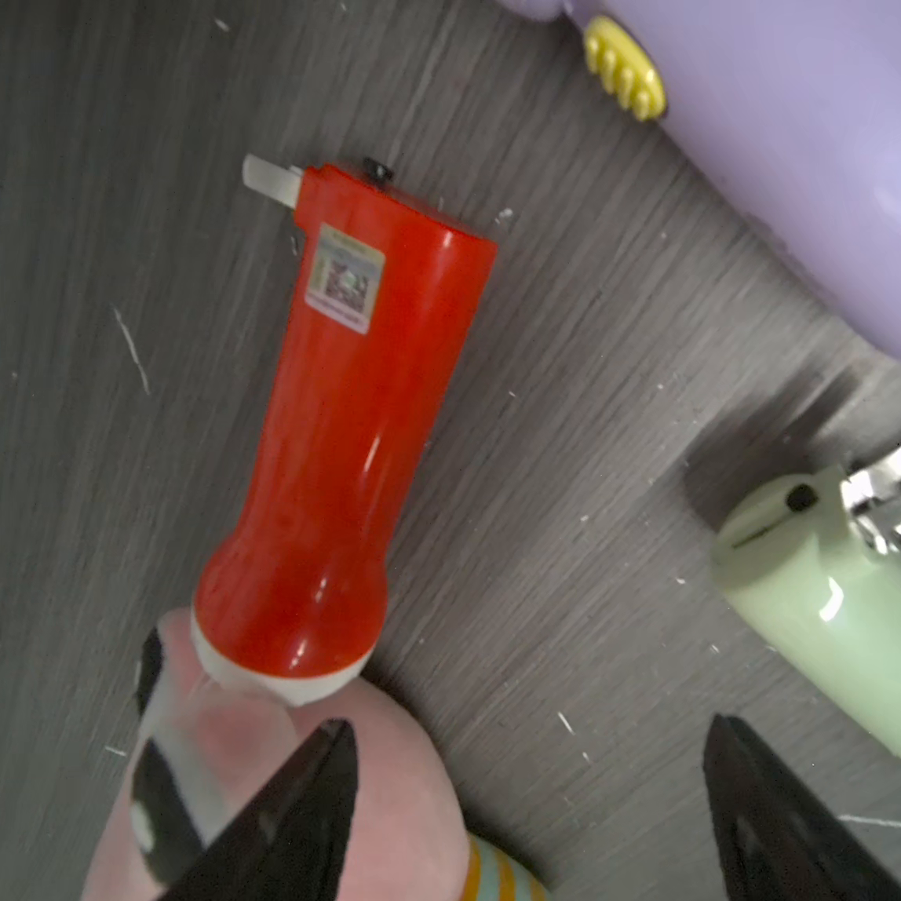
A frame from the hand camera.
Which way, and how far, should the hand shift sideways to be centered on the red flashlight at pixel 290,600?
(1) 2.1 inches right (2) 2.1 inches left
2
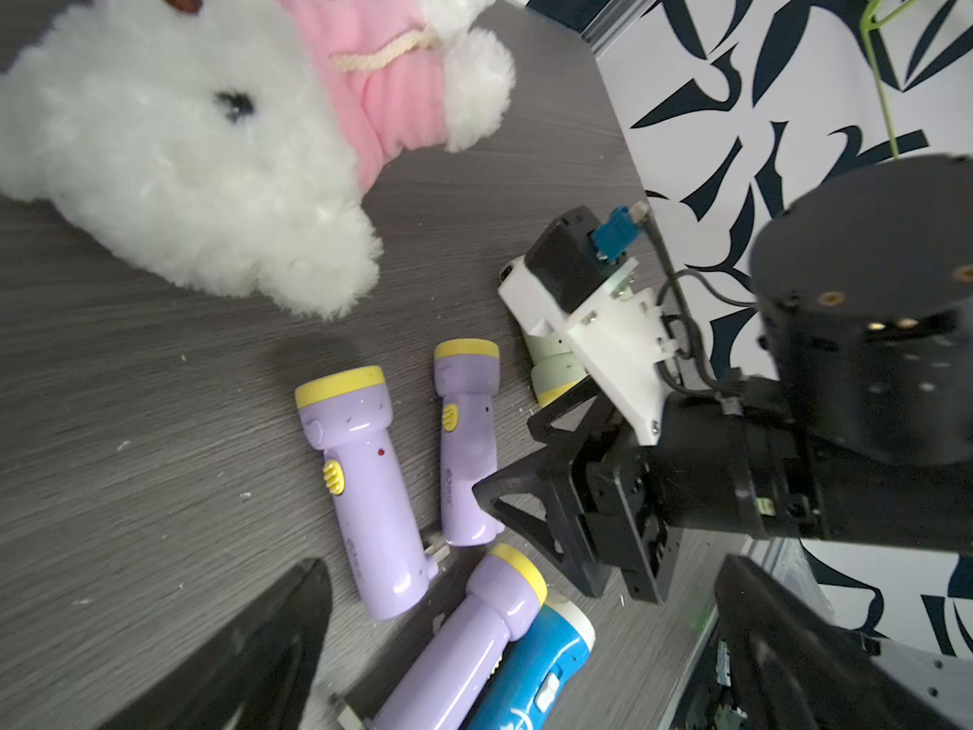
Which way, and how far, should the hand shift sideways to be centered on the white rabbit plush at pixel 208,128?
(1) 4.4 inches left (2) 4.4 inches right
1
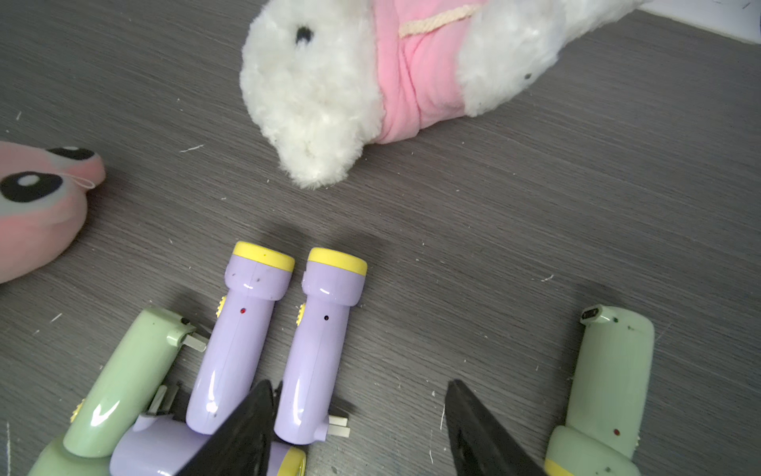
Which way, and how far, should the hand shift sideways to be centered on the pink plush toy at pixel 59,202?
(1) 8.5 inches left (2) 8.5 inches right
1
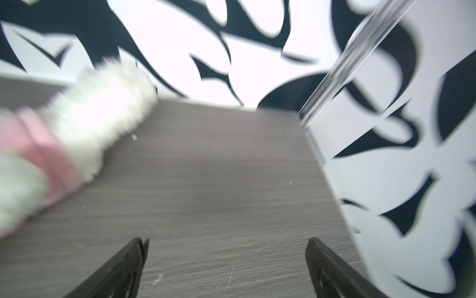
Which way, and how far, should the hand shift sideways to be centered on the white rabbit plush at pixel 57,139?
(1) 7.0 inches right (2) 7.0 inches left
2
